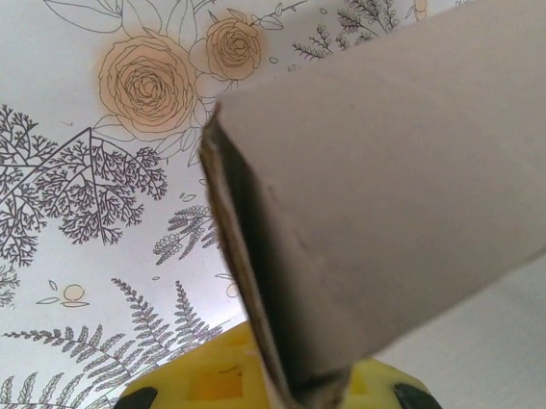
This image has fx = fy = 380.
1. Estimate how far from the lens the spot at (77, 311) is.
approximately 15.6 cm
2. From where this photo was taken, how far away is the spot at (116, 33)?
approximately 14.3 cm
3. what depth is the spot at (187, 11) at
approximately 15.4 cm
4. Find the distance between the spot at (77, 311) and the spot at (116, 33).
approximately 11.4 cm
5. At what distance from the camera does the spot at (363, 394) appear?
approximately 6.4 cm
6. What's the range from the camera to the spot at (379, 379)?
approximately 6.7 cm
